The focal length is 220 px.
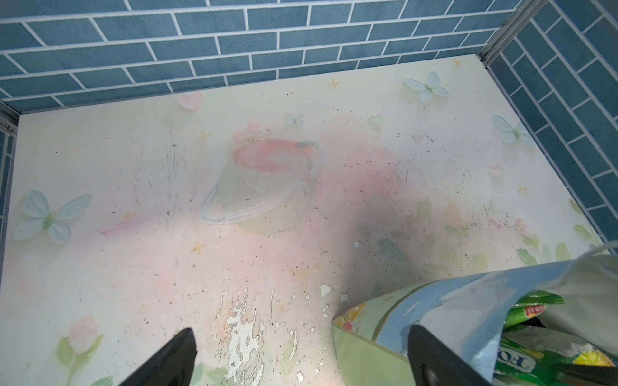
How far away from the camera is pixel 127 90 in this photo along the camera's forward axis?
1.523ft

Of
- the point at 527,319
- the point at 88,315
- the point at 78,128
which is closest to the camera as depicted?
the point at 527,319

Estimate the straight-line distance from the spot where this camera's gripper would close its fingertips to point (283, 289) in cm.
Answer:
28.3

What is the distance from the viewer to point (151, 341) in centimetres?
32.3

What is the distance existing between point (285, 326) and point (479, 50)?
88.1 centimetres

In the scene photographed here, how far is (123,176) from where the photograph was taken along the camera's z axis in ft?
1.31

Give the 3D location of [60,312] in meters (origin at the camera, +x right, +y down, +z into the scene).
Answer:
(-0.361, 0.147, 0.323)

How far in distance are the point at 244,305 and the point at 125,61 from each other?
483mm

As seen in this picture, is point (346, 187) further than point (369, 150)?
No

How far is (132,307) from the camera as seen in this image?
1.098 ft

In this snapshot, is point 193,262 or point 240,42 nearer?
point 193,262

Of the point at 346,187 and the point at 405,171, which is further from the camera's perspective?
the point at 405,171

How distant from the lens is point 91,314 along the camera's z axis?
326mm

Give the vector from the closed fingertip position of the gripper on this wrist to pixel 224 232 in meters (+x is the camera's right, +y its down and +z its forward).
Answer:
(-0.137, -0.008, 0.290)

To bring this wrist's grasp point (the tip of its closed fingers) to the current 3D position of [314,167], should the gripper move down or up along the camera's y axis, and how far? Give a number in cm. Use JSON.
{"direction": "up", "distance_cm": 12.6}

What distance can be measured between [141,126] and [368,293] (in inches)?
20.90

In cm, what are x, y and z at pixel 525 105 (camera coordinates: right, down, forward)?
(61.5, -26.0, 59.6)

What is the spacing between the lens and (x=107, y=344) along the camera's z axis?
31.6 cm

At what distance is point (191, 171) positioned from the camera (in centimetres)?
41.6

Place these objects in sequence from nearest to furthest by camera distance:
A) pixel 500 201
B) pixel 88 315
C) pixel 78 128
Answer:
1. pixel 88 315
2. pixel 78 128
3. pixel 500 201

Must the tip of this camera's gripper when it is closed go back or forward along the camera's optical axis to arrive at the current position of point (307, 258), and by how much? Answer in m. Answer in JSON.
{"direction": "forward", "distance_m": 0.291}

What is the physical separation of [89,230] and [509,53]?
106.0 cm

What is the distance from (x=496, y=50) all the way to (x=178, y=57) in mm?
834

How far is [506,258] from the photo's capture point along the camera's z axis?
16.92 inches

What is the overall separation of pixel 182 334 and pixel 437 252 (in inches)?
17.79

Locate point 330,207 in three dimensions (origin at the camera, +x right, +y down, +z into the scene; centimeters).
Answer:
(5.5, 0.2, 42.1)

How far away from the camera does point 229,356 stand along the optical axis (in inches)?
12.88
